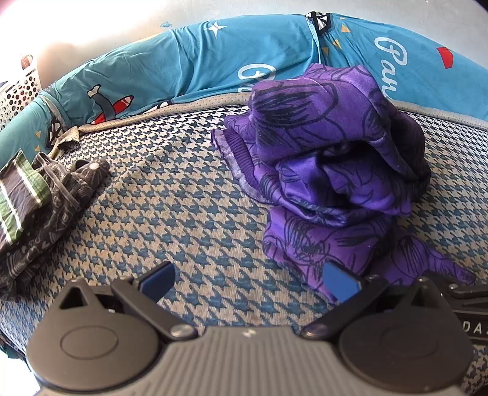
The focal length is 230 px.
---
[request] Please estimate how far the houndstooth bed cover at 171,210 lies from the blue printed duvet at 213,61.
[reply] It comes to 31.7 centimeters.
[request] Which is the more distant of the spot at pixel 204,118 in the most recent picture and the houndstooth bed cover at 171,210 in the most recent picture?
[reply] The spot at pixel 204,118 in the most recent picture is further.
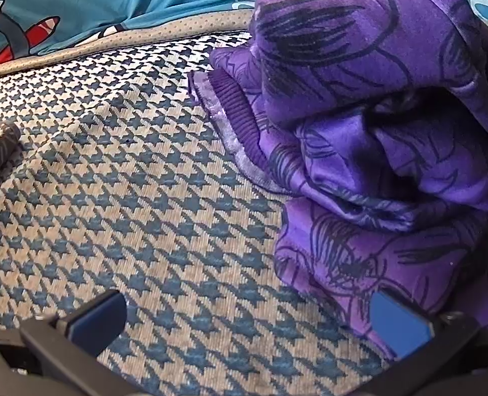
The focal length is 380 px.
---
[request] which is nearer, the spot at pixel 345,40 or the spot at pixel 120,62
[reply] The spot at pixel 345,40 is nearer the lens.
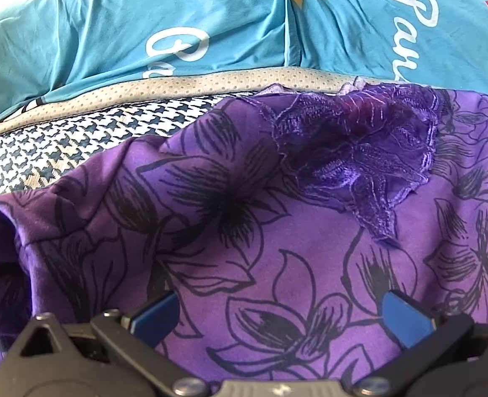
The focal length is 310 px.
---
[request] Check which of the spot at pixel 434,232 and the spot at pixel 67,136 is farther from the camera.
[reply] The spot at pixel 67,136 is the more distant one.
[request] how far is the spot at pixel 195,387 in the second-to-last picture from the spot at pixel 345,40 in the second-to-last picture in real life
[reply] Straight line: 18.5 centimeters.
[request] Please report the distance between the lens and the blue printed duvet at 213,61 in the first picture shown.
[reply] Its depth is about 37.9 centimeters.
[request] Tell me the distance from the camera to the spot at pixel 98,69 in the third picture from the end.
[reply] Looks like 37.9 centimeters.
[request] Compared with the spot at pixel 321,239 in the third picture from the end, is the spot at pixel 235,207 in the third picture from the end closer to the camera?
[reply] no
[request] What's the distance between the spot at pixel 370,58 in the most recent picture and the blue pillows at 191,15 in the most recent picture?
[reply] Roughly 22.2 centimeters.
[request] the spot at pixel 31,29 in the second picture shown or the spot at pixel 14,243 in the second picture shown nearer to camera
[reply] That's the spot at pixel 14,243 in the second picture shown.
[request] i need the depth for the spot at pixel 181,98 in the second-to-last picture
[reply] Maybe 34.2 centimeters.
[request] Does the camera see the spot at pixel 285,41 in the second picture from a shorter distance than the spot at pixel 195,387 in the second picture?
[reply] yes
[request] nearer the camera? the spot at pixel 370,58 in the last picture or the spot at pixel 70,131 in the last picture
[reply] The spot at pixel 70,131 in the last picture is nearer the lens.
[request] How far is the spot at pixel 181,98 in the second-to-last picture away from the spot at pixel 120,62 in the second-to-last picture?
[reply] Around 12.0 centimeters, point to point.
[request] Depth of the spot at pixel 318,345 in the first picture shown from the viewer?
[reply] Looks like 5.3 centimeters.
